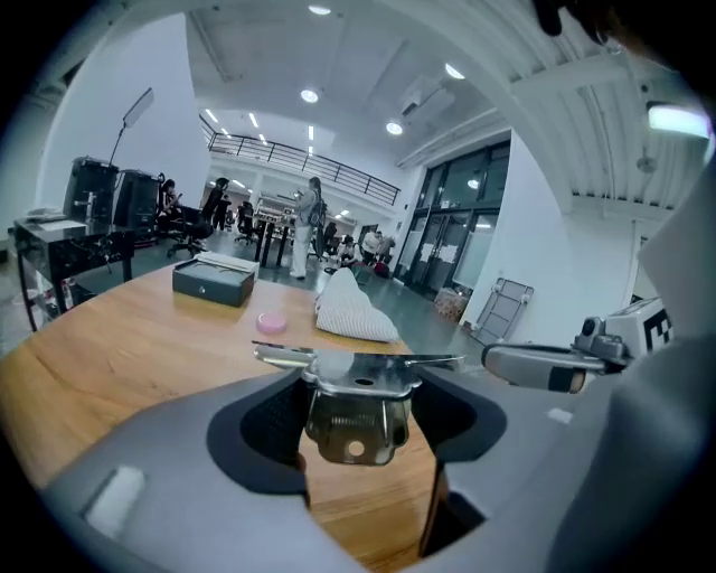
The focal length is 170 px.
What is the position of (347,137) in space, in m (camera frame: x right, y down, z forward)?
(-0.367, -5.574, 5.088)

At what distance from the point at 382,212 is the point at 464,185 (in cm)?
318.8

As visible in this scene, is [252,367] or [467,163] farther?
[467,163]

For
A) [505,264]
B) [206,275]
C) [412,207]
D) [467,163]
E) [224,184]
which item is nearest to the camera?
[206,275]

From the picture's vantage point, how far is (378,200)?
19.782 feet

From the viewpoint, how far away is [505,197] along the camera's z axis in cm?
233.9

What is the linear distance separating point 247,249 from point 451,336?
4445mm

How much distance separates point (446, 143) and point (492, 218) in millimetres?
2836

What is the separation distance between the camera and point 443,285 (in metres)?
3.890

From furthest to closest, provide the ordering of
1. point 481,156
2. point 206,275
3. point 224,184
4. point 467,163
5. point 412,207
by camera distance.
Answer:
point 412,207 → point 467,163 → point 481,156 → point 224,184 → point 206,275

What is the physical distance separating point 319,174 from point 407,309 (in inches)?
225.32

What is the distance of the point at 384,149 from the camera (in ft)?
17.536

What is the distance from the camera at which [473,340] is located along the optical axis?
2308mm

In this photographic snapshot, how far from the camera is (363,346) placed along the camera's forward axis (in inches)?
19.37

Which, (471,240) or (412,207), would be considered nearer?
(471,240)

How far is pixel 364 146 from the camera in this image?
5.445m

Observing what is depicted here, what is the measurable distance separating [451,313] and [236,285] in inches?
134.68

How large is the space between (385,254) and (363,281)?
271.6cm

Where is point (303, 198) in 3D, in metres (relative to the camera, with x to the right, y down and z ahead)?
(-0.774, -1.261, 2.218)

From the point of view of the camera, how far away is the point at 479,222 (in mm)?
3301

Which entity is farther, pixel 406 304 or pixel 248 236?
pixel 248 236

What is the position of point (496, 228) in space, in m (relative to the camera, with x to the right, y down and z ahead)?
(2.569, -1.049, 2.502)

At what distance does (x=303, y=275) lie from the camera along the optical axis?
258.5cm
